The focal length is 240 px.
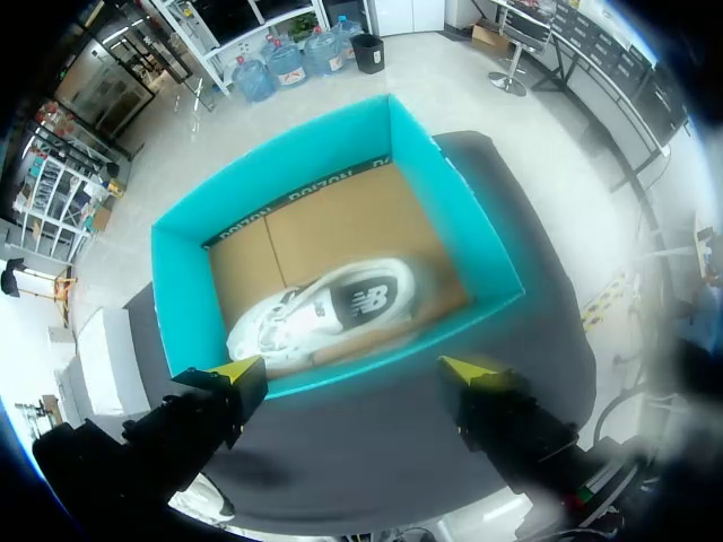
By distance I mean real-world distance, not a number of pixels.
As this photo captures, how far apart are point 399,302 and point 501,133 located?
1.61 metres

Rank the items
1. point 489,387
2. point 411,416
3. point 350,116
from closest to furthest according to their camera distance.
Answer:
point 489,387 < point 350,116 < point 411,416

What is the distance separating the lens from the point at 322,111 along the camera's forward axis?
4.591ft

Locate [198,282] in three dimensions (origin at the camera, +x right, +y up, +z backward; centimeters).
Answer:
(-26.8, -1.6, -34.9)

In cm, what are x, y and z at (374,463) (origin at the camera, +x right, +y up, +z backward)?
(3.4, -31.5, -30.2)

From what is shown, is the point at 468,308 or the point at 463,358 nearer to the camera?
the point at 468,308

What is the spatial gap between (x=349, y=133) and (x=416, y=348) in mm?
283

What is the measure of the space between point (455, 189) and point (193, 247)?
16.80 inches

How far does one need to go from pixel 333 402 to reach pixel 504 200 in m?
0.44

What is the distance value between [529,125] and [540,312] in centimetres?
172.4

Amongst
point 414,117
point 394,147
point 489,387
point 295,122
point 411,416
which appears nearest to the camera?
point 489,387

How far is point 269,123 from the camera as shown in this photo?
1468mm

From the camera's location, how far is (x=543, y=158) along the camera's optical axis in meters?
1.08

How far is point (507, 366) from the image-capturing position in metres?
0.30

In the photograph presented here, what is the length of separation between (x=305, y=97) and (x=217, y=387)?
6.592ft

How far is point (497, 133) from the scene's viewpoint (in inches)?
45.67

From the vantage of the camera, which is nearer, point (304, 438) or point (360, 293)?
point (360, 293)

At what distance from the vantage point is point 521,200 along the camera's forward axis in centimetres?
34.0

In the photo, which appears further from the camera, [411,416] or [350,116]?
[411,416]

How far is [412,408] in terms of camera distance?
0.31m

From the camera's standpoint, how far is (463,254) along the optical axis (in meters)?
0.29

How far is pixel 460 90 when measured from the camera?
126.5 centimetres

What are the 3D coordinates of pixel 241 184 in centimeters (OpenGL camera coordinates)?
(-16.4, 12.9, -30.2)
